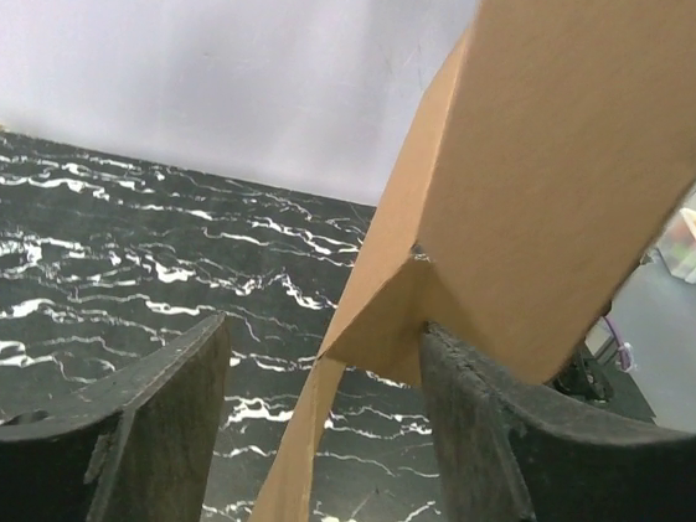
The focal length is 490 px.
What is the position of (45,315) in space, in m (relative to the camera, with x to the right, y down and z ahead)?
(-0.276, 0.050, 0.428)

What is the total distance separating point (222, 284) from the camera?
0.525 m

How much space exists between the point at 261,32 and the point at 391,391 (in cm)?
48.1

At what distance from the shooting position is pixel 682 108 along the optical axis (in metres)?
0.114

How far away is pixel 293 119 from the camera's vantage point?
69.7cm

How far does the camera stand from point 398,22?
2.112 ft

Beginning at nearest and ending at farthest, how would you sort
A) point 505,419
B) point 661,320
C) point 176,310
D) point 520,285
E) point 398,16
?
point 505,419 → point 520,285 → point 176,310 → point 398,16 → point 661,320

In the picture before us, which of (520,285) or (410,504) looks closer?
(520,285)

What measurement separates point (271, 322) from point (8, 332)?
23.5 centimetres

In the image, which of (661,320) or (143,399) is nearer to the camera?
(143,399)

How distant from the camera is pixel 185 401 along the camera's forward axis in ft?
0.354

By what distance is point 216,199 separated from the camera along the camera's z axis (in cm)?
65.7

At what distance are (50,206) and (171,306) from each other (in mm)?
214

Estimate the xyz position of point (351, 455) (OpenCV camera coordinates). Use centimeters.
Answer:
(0.3, 16.3, 40.4)

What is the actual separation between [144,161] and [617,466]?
72.5 cm

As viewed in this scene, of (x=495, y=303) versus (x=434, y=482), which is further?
(x=434, y=482)

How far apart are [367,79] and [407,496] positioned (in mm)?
524

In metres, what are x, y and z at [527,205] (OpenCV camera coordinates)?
(0.049, -0.015, 0.134)

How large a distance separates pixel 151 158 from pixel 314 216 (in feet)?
0.837

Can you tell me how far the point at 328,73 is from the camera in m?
0.666

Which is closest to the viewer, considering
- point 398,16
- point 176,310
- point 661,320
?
point 176,310

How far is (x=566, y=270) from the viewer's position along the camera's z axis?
0.144 m

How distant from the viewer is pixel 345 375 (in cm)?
47.3
